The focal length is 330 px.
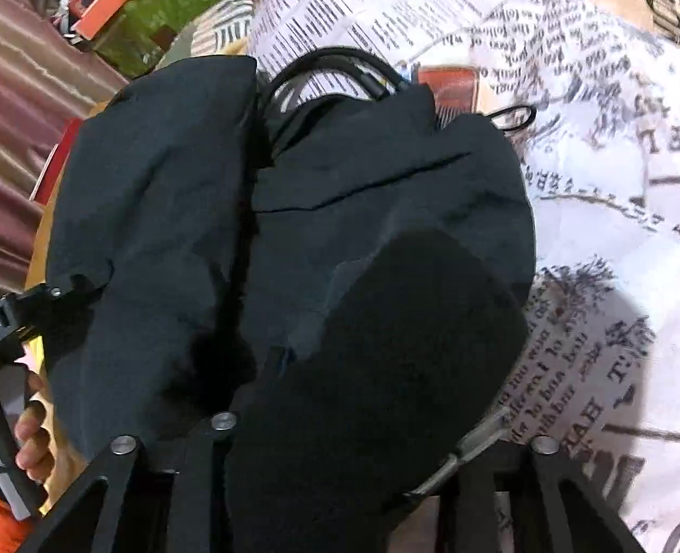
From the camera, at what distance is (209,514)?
4.7 centimetres

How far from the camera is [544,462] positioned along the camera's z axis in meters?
0.058

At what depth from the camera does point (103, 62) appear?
93.1 centimetres

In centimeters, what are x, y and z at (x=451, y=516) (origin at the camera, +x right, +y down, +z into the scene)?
(2.2, 4.6, 4.9)

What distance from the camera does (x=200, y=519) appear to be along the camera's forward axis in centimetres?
4.6

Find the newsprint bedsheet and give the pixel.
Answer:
[635, 244]

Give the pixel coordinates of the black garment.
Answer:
[338, 255]

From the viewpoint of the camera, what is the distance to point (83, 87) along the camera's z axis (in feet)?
3.021

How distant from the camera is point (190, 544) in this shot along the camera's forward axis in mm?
40

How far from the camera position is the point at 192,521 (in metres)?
0.045

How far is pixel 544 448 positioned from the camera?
2.43 inches
